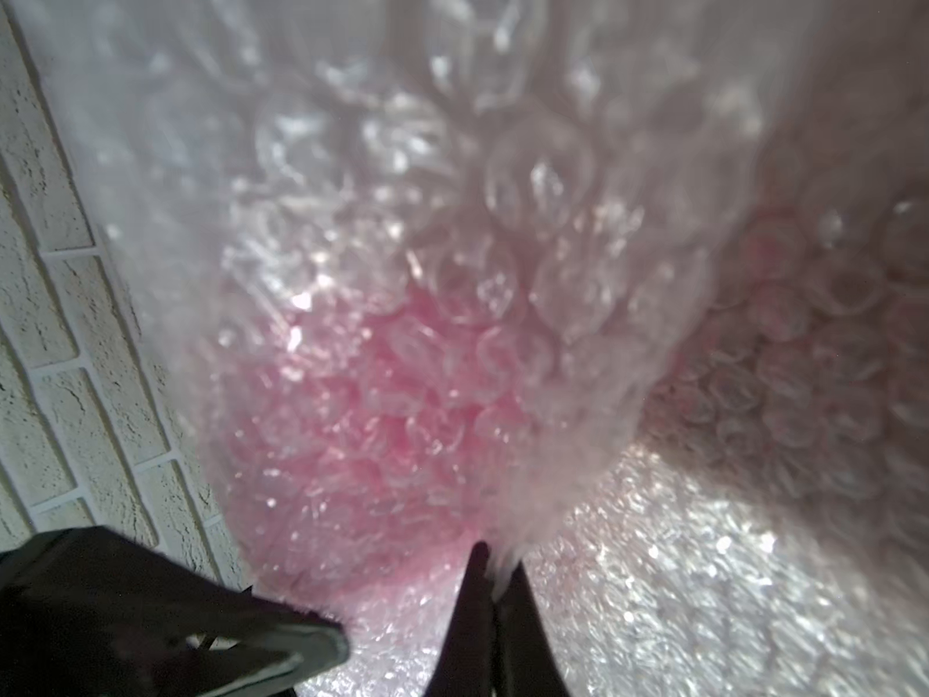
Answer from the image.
**How much do the fingers need to go left or right to get in line with the bubble wrap sheet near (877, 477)? (Unit: mm) Return JSON. Use signs: + is right.**
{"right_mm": 66}

**Up or down in my own frame, to aim at the bubble wrap sheet? Return JSON.**
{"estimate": "up"}

**Quick one: depth of the bubble wrap sheet? (Unit: mm) Return JSON.**
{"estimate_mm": 68}

